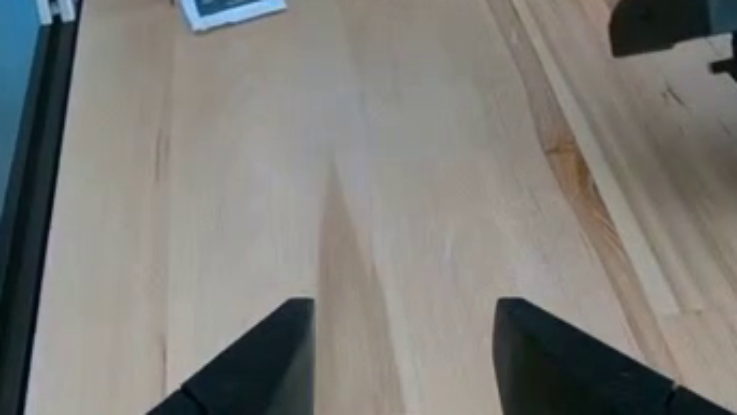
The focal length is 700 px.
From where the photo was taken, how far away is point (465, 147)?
0.300m

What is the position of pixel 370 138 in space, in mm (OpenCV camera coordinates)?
(1, -30, 305)

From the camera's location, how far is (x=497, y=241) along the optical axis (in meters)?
0.271

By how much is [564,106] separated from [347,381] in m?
0.157

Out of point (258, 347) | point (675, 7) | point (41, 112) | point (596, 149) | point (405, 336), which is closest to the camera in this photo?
point (258, 347)

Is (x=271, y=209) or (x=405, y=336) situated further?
(x=271, y=209)

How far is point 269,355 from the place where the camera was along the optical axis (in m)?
0.083

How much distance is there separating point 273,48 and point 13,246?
151mm

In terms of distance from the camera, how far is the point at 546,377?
3.30 inches

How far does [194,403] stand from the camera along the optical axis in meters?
0.070

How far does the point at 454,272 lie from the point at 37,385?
0.514 feet

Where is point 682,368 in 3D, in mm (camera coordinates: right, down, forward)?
(105, 54, 236)

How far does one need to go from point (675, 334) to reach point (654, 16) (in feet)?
0.354

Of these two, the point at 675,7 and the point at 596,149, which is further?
the point at 596,149

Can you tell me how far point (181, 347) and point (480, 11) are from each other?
0.218 metres

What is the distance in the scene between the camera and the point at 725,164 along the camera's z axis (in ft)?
0.940

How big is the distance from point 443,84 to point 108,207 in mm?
158

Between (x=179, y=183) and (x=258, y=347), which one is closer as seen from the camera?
(x=258, y=347)

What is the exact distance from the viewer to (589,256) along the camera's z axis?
0.865 ft

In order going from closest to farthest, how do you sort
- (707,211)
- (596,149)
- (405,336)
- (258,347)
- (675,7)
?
(258,347) < (675,7) < (405,336) < (707,211) < (596,149)

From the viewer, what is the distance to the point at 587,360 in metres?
0.082

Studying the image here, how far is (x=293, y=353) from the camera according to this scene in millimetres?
84

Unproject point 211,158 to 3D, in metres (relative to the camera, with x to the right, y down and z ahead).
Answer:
(-0.069, -0.022, 0.303)
